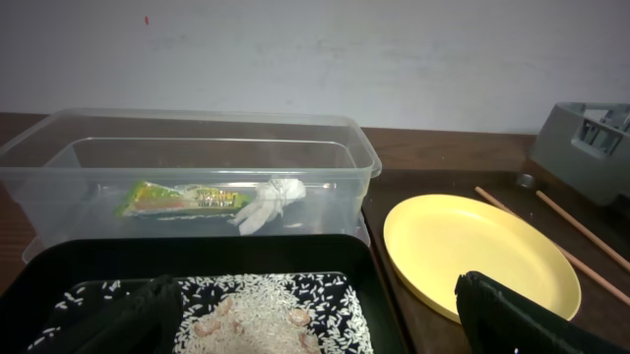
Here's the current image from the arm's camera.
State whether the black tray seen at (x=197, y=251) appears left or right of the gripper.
Left.
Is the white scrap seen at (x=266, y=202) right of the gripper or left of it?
Left.
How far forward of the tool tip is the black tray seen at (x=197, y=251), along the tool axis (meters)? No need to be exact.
Approximately 0.15 m.
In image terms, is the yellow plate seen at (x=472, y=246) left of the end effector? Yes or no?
No.
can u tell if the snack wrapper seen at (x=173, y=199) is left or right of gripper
Left.
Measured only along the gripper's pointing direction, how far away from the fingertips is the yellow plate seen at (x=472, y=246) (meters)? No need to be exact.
Approximately 0.21 m.
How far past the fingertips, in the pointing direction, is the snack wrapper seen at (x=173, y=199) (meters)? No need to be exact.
Approximately 0.16 m.
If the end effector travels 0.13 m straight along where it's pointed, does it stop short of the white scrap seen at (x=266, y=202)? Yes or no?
Yes.
